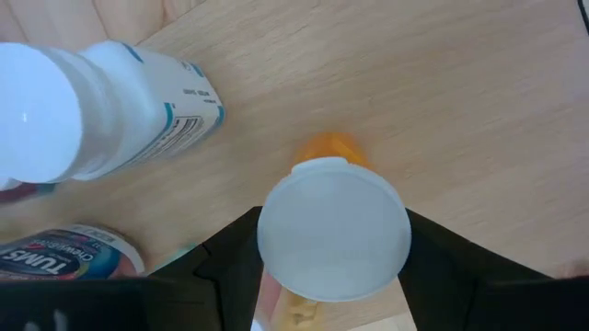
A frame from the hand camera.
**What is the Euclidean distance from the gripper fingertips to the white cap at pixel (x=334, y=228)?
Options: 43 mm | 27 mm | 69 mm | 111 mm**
27 mm

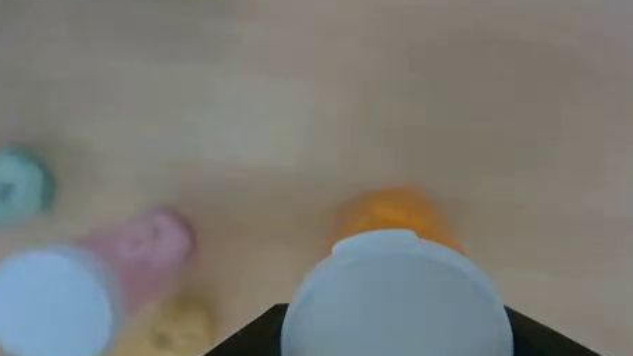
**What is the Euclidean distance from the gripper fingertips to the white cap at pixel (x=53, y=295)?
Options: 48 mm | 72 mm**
72 mm

